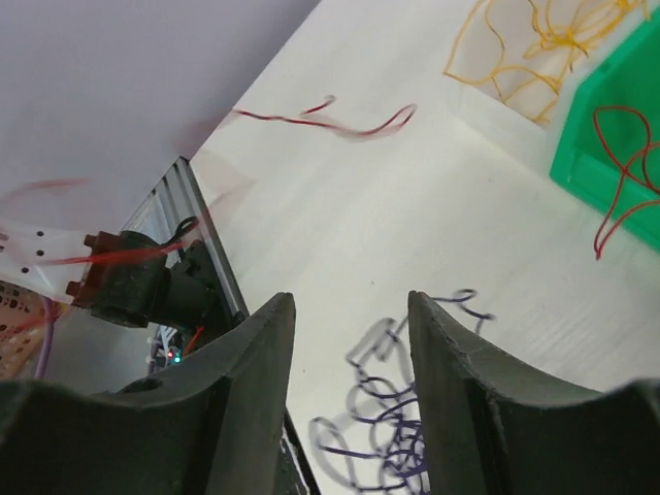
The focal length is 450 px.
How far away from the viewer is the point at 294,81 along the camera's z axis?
1.989 ft

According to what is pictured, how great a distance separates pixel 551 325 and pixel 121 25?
0.63 meters

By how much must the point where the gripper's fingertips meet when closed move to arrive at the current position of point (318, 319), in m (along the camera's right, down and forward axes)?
(-0.017, 0.050, 0.274)

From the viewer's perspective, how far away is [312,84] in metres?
0.57

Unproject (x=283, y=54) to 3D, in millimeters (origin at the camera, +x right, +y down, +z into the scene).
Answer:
(-67, -281, 652)

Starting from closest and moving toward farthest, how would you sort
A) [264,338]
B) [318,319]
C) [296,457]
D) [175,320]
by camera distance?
[264,338] → [296,457] → [318,319] → [175,320]

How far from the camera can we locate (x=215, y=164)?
66.1 centimetres

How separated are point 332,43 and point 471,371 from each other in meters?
0.58

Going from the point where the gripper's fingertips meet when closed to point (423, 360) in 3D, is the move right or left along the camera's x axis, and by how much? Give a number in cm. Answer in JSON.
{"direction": "right", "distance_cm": 1.9}

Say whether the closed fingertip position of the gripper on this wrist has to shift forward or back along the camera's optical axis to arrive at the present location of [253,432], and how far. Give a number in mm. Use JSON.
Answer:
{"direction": "back", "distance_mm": 56}

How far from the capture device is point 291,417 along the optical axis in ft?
1.32

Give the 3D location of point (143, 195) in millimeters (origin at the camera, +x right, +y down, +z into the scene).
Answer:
(-313, -88, 769)

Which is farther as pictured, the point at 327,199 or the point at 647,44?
the point at 327,199

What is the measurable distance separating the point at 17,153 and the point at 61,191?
8.0 centimetres

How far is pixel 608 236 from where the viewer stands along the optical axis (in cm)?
28.3

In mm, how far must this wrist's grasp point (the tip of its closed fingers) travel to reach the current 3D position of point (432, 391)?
51

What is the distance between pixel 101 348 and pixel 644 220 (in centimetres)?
69.1

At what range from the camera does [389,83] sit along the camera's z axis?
1.580ft

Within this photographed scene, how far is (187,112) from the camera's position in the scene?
0.71 meters

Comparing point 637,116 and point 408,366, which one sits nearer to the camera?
point 637,116

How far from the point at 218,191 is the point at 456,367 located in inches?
22.92

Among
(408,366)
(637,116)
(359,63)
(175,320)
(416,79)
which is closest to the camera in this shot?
(637,116)

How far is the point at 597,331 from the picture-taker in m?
0.27

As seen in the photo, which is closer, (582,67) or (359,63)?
(582,67)

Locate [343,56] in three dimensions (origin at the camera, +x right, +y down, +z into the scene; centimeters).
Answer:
(1.8, -23.8, 55.5)

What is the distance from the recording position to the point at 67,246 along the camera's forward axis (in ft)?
1.36

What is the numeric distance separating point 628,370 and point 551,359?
43 mm
